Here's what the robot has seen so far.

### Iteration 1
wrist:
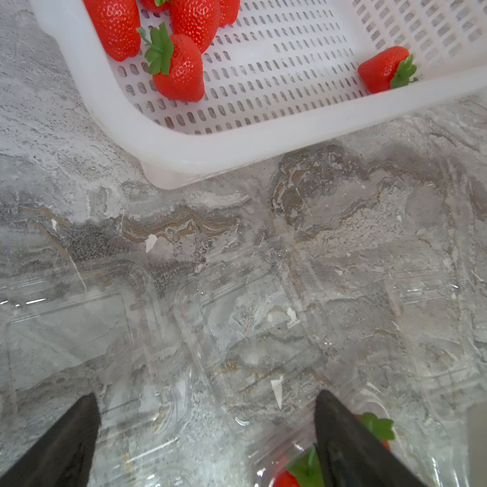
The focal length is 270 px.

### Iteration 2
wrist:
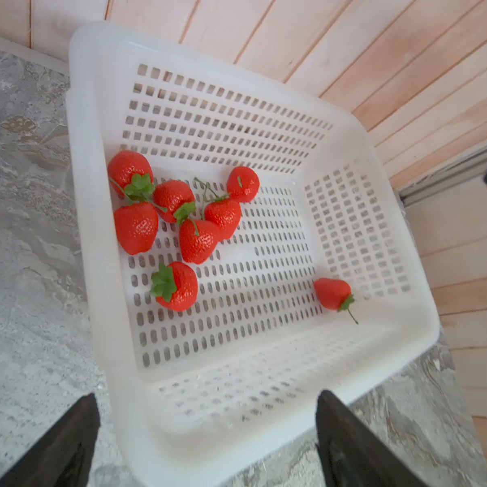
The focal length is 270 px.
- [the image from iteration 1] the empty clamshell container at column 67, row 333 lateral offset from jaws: Left by 8.2cm.
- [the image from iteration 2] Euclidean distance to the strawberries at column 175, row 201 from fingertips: 17.7cm.
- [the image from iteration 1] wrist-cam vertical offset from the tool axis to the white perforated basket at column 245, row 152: Up by 7.1cm.
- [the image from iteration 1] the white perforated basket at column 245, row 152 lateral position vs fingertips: Right by 1.5cm.
